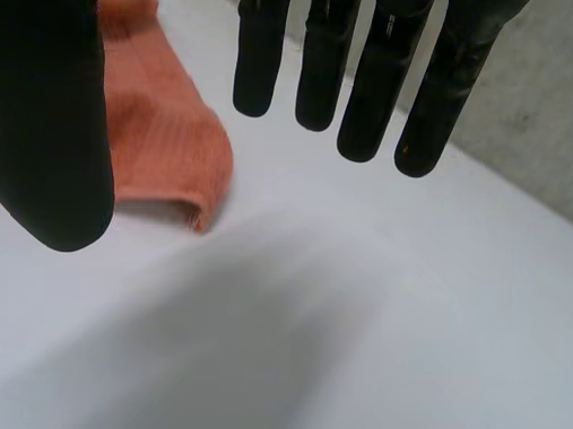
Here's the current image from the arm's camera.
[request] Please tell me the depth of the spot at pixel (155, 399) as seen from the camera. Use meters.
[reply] Around 0.216 meters
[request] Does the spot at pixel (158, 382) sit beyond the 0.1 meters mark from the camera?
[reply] Yes
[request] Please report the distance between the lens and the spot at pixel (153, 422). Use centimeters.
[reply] Around 20.8 centimeters
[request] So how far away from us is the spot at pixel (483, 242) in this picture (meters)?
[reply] Around 0.454 meters
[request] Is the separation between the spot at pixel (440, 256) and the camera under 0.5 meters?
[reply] Yes
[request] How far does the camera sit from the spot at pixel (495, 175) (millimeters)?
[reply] Around 592 millimeters
